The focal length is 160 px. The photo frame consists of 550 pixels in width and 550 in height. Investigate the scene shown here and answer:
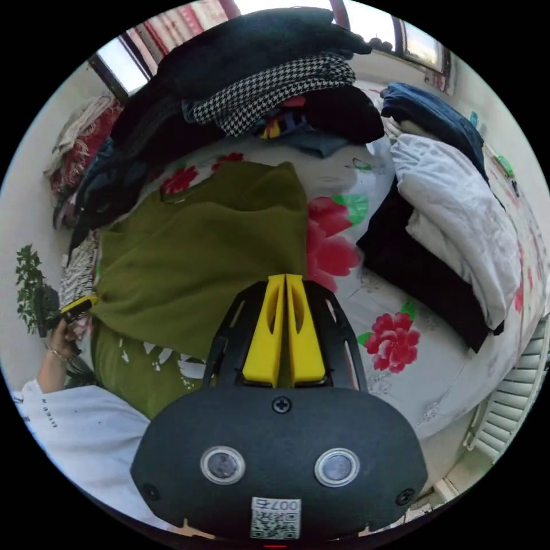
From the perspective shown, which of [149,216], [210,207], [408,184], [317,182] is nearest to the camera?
[408,184]

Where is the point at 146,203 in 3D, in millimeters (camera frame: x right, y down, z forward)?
(-414, -249, 385)

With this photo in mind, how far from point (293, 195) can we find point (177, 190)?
0.358 meters

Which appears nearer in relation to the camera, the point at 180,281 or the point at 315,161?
the point at 180,281

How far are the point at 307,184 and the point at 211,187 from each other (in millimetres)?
219

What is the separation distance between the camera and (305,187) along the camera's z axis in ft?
0.912

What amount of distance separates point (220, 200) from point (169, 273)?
0.575ft

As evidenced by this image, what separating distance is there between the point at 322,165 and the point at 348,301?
288 millimetres

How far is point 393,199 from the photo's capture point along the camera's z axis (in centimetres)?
20.0

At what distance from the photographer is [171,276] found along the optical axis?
24.0 cm

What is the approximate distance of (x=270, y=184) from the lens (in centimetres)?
24.8

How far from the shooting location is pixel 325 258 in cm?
23.5

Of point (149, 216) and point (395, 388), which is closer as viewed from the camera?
point (395, 388)

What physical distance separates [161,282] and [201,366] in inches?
6.22

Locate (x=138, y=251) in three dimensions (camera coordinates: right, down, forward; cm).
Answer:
(-31.8, -7.0, 29.2)

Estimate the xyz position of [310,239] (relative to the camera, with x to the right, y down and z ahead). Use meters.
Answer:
(0.055, -0.066, 0.247)

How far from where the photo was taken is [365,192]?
253 millimetres

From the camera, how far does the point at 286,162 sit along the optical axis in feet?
0.825

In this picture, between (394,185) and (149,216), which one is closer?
(394,185)

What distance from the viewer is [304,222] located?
0.222 metres

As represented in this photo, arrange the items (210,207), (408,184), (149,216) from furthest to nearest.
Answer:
(149,216)
(210,207)
(408,184)

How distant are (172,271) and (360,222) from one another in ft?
1.071

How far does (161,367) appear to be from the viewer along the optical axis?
23.5 centimetres
